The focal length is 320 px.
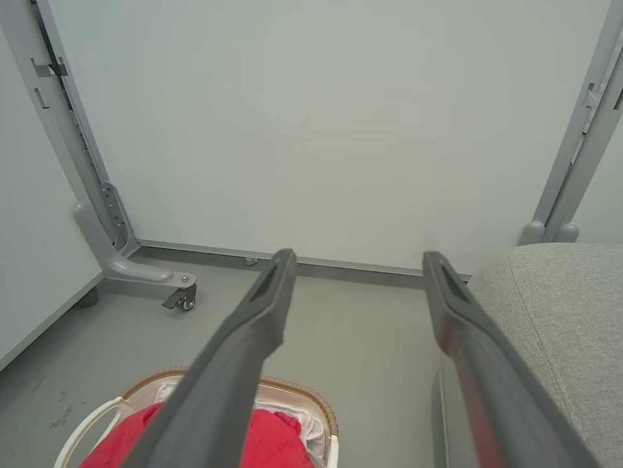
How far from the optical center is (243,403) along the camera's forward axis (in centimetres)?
7.1

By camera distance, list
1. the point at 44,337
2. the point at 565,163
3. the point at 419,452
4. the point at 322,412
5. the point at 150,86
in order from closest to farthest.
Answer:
the point at 322,412, the point at 419,452, the point at 565,163, the point at 150,86, the point at 44,337

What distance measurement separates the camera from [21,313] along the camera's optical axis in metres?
0.604

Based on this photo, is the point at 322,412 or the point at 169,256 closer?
the point at 322,412

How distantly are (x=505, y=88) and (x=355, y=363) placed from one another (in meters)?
0.569

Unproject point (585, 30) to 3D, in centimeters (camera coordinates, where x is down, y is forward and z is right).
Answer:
(-31.5, 43.0, 42.2)

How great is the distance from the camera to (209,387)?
0.066m

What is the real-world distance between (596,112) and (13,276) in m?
1.043

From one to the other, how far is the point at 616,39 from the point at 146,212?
99.8 centimetres

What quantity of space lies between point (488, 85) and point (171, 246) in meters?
0.809

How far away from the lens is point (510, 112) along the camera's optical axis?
1.689 ft

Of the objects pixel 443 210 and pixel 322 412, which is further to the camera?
pixel 443 210

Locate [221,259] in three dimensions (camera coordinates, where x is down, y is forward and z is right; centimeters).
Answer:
(7.1, 93.2, -25.0)

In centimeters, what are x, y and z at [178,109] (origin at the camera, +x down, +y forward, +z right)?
(-24.8, 66.2, -26.4)

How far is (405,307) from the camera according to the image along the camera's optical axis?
73.4cm

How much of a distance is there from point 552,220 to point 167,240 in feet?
2.948

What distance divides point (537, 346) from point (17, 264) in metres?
0.784

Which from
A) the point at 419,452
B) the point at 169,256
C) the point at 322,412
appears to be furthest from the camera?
the point at 169,256

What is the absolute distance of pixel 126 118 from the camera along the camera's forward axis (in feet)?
2.295

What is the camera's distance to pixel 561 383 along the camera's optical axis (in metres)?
0.227

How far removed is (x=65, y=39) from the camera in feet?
2.069

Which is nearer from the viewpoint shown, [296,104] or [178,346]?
[296,104]

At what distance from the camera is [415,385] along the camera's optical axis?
0.571 metres
